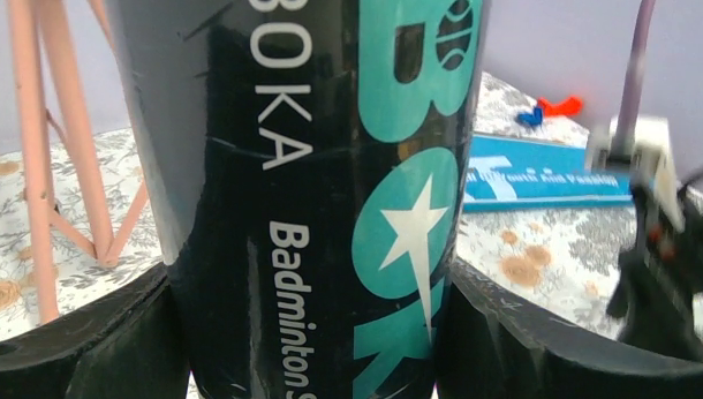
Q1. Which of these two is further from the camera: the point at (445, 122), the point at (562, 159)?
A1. My answer is the point at (562, 159).

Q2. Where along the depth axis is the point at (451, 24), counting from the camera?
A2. Approximately 0.070m.

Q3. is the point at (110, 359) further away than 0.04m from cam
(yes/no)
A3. Yes

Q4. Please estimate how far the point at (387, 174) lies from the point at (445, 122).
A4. Straight line: 0.012m.

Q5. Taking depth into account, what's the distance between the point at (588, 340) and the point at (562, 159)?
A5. About 0.700m apart.

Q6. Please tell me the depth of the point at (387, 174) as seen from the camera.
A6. It's roughly 0.077m from the lens.

